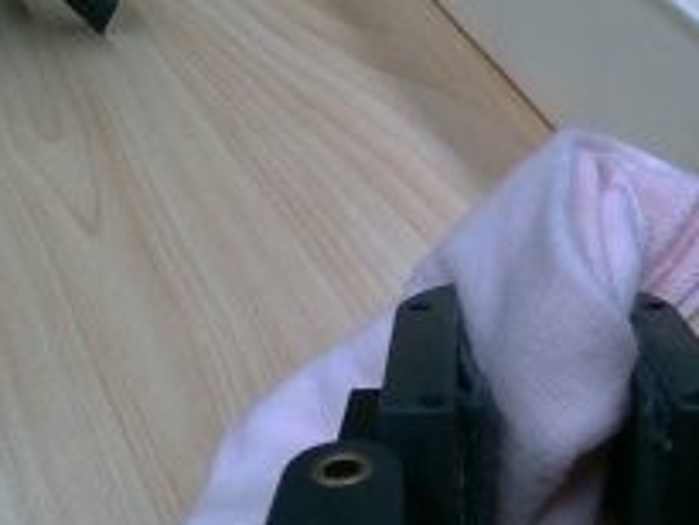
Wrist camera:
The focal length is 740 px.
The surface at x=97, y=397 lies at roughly 20.3 centimetres from the camera.
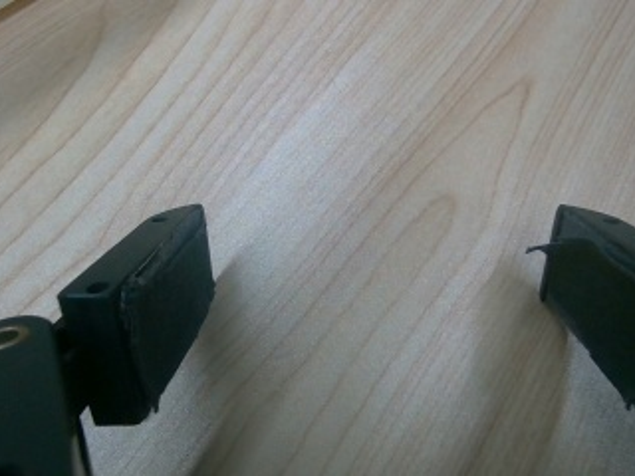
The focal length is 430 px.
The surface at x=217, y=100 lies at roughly 12.8 centimetres from the camera.
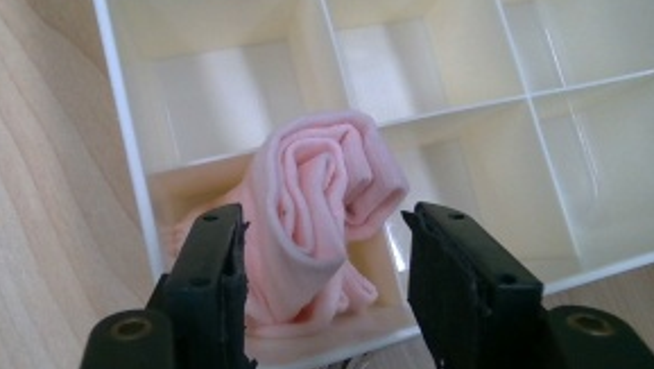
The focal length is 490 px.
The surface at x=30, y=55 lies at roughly 18.5 centimetres from the camera.
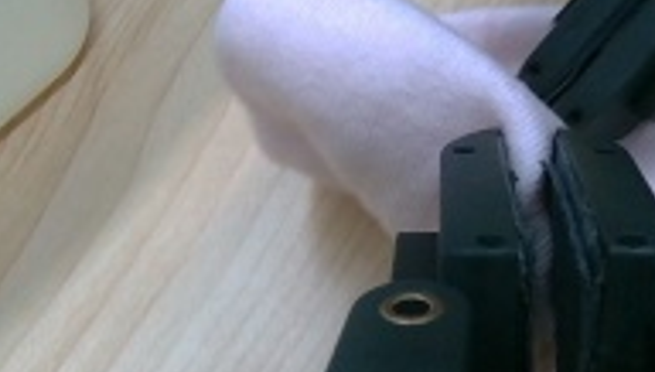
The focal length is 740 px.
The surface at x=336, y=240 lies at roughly 16.3 centimetres from the camera.
